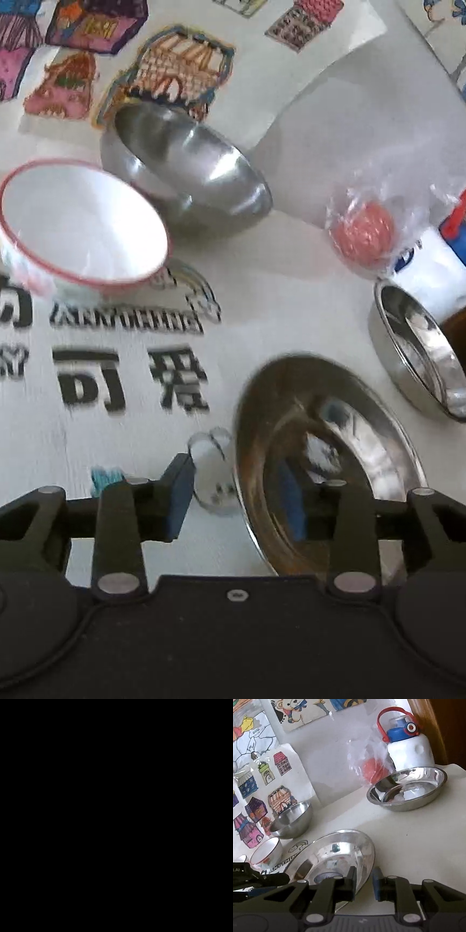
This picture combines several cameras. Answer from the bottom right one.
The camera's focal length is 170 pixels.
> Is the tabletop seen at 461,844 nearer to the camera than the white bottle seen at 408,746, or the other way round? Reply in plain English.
Between the white bottle seen at 408,746 and the tabletop seen at 461,844, the one more in the foreground is the tabletop.
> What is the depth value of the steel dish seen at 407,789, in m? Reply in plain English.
The estimated depth of the steel dish seen at 407,789 from the camera is 0.33 metres.
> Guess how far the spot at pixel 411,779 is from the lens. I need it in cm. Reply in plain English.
From the lens, the spot at pixel 411,779 is about 34 centimetres away.
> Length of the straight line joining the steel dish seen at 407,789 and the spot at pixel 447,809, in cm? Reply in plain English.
The estimated distance from the spot at pixel 447,809 to the steel dish seen at 407,789 is 12 centimetres.
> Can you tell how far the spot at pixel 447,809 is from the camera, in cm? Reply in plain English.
Relative to the camera, the spot at pixel 447,809 sits at a depth of 23 centimetres.
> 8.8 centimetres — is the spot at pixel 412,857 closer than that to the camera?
no
